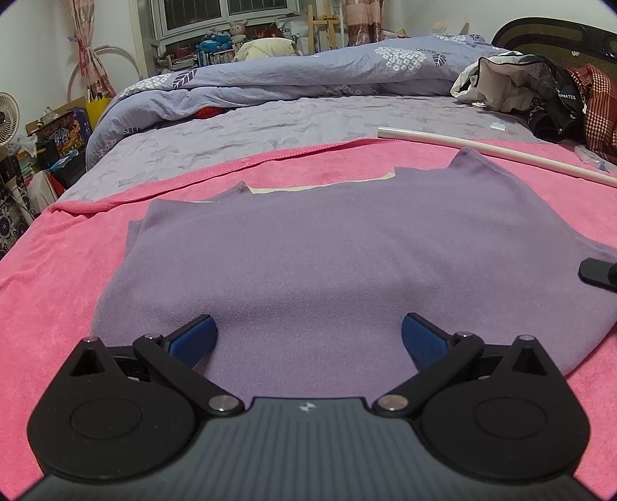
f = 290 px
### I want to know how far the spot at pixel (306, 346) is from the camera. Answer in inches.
It's about 5.2in away.

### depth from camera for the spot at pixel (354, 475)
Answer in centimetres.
Somewhere near 4.1cm.

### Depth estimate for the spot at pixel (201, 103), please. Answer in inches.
Somewhere near 29.1in.

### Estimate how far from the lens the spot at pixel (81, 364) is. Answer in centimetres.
Depth: 6.8cm.

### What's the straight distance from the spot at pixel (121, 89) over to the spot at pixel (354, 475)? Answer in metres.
Somewhere around 2.553m.

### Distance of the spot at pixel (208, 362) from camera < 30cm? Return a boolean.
true

